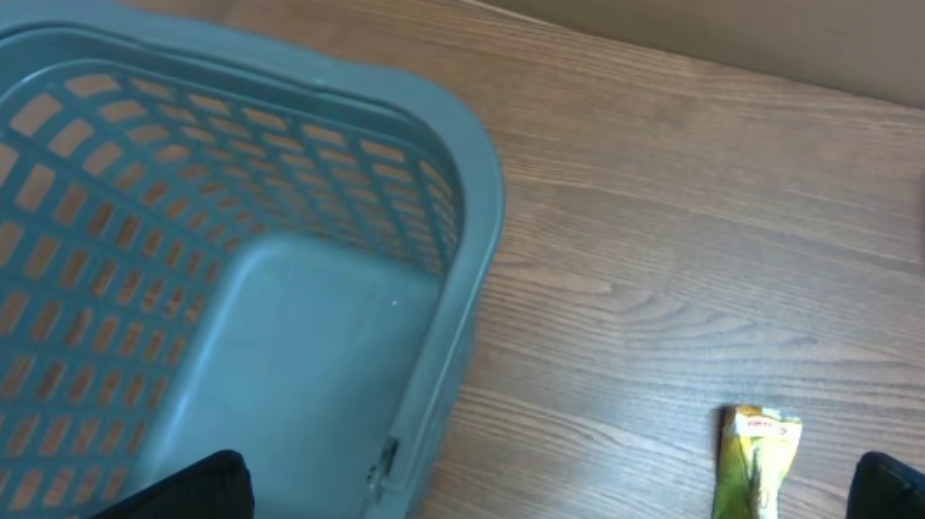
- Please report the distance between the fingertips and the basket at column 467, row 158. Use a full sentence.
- Measured at the fingertips, my distance to the basket at column 467, row 158 is 180 millimeters.
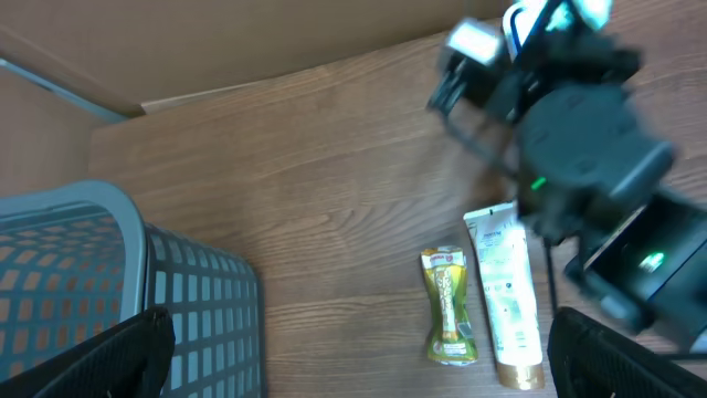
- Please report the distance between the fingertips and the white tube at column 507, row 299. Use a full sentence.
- Measured at the fingertips, my distance to the white tube at column 507, row 299 is 371 millimeters.
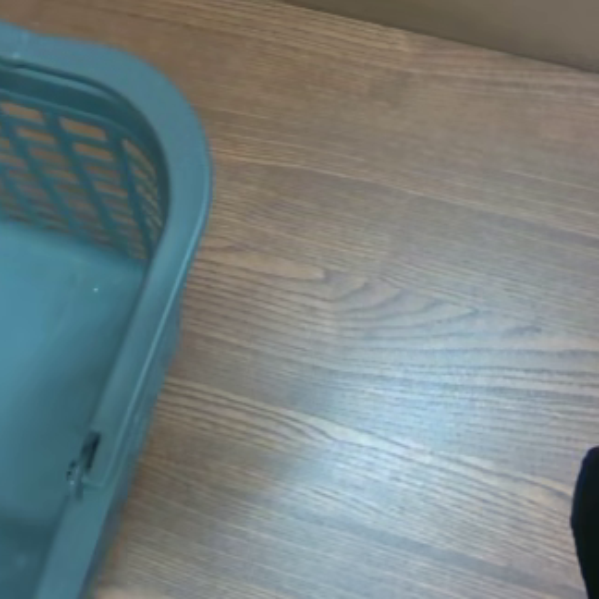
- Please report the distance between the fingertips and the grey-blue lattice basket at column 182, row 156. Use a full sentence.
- Measured at the fingertips, my distance to the grey-blue lattice basket at column 182, row 156 is 174 millimeters.
